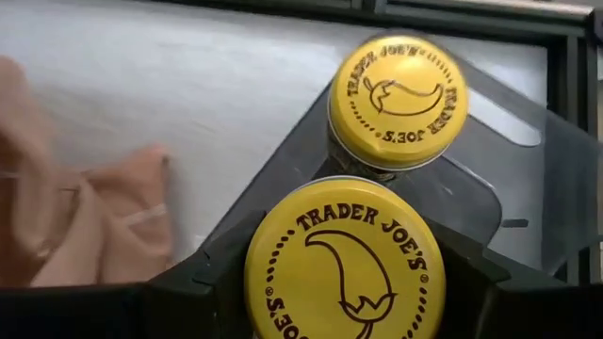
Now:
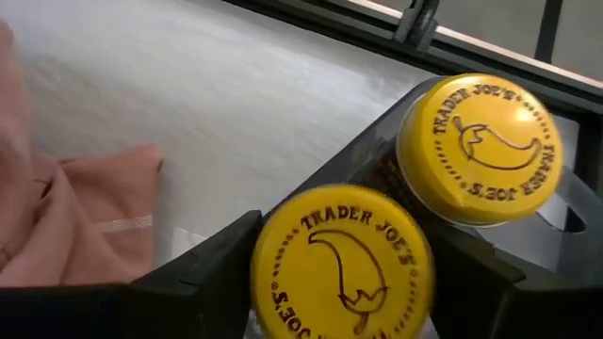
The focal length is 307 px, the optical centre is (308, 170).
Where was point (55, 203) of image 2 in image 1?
[82, 206]
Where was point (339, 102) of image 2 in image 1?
[314, 75]
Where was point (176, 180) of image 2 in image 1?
[182, 172]
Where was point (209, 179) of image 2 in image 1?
[210, 166]
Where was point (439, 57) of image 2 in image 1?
[398, 15]
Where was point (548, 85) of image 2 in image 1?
[509, 18]
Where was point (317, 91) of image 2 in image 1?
[292, 70]
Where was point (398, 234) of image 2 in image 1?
moved
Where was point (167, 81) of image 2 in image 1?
[159, 88]
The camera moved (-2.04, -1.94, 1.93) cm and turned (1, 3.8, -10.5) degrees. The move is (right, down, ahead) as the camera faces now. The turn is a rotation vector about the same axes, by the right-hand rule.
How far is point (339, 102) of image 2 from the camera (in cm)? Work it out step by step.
Same point in image 1: (314, 75)
Lens distortion: small
Without the rotation = (314, 75) rotated by (-1, -3.8, 10.5) degrees = (310, 82)
Disparity in x = 310 - 339 = -29 px
Pixels from centre = 310 - 308 = 2 px
Depth = (focal length · move right - pixels from centre · move ahead) / disparity = (307 · (-2.04) - 2 · 1.93) / (-29) = (-626.28 - 3.86) / (-29) = -630.14 / (-29) = 21.7 cm
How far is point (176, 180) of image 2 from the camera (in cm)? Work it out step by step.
Same point in image 1: (182, 172)
Lens distortion: small
Without the rotation = (182, 172) rotated by (-1, -3.8, 10.5) degrees = (159, 152)
Disparity in y = 152 - 180 = -28 px
Pixels from centre = 152 - 170 = -18 px
Depth = (focal length · move down - pixels from centre · move ahead) / disparity = (307 · (-1.94) - (-18) · 1.93) / (-28) = (-595.58 - (-34.74)) / (-28) = -560.84 / (-28) = 20.0 cm
